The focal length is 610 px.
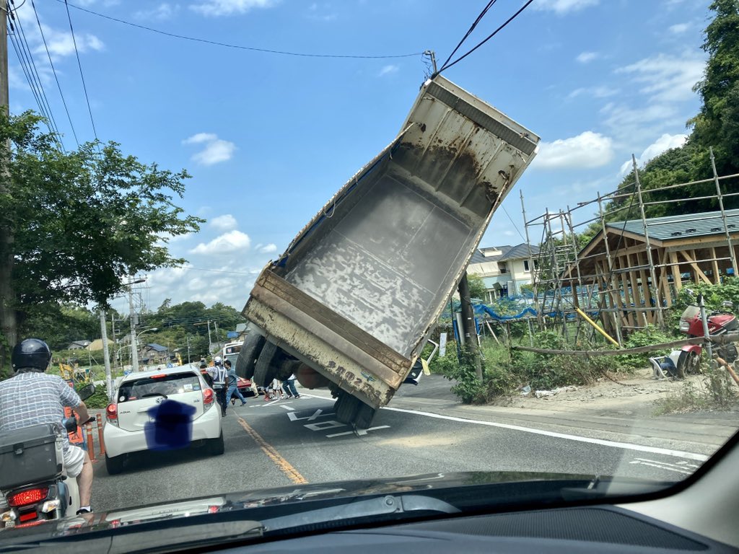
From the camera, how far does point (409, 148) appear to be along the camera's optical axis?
11.2 meters

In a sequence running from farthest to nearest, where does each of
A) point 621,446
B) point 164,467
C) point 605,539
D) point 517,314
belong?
point 517,314 > point 164,467 > point 621,446 > point 605,539

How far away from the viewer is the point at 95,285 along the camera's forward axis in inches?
617

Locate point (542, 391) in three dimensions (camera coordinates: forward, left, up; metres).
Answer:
(11.73, -3.32, -2.20)

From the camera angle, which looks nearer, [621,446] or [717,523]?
[717,523]

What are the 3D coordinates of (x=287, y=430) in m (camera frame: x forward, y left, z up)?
(11.20, 1.50, -2.81)

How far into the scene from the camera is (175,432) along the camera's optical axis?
8930mm

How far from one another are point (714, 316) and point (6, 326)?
47.8 feet

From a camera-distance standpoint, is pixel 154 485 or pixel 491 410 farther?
pixel 491 410

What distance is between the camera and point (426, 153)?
11.2 metres

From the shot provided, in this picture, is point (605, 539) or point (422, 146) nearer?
point (605, 539)

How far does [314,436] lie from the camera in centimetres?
1012

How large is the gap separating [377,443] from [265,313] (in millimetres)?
2454

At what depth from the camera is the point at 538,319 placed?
17375mm

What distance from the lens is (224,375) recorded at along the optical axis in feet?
56.4

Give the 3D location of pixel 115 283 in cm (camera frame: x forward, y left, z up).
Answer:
(1591, 663, -16)

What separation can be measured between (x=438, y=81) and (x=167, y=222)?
8023 millimetres

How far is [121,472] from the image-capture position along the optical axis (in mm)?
8828

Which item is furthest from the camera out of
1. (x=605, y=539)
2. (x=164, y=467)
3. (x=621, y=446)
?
(x=164, y=467)

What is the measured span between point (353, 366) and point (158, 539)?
6220mm

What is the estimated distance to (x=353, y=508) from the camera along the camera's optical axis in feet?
8.07

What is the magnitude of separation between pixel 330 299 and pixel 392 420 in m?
2.87

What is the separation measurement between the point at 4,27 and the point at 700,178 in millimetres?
30055
